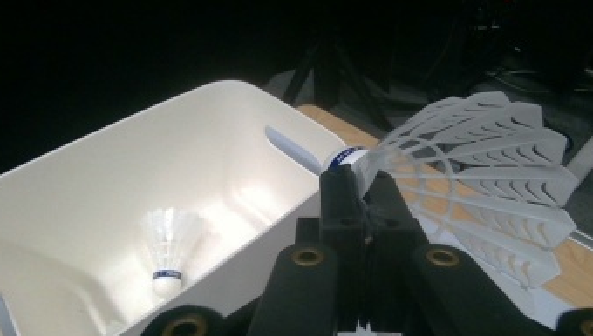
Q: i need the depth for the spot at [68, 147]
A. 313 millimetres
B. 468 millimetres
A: A
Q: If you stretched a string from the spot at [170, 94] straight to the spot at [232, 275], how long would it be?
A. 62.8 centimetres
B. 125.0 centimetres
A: B
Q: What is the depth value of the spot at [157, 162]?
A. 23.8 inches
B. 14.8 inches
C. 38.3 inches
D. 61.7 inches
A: B
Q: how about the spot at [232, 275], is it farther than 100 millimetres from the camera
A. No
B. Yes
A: B
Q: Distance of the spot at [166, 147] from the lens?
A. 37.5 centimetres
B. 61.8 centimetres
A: A
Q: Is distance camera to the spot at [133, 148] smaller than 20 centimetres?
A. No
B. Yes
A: A
